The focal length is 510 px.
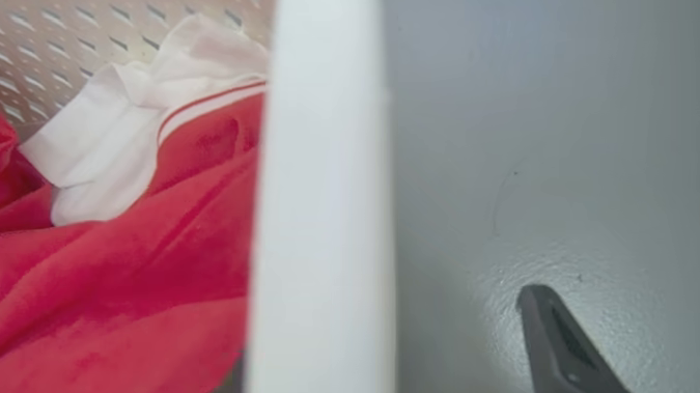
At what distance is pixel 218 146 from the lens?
0.164 meters

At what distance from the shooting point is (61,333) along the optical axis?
159 mm

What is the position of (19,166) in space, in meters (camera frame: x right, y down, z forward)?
(-0.122, -0.011, 0.200)

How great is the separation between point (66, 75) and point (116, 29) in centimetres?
4.0

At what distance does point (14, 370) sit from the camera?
0.157 metres

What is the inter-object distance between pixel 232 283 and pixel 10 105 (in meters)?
0.129

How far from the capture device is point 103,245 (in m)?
0.155

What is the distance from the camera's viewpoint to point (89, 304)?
0.160 m

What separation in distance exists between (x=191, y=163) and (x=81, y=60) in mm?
66

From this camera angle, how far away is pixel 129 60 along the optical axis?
0.190 metres

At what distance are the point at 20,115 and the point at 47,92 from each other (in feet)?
0.055

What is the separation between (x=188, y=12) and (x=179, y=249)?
0.230 ft

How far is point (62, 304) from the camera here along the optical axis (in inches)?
6.32

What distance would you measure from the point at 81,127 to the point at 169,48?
56mm

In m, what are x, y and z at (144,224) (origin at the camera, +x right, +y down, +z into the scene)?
(-0.060, 0.009, 0.154)

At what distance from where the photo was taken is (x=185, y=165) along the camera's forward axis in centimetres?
16.7

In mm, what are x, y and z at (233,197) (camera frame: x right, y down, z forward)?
(-33, 1, 152)

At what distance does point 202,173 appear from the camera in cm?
15.9
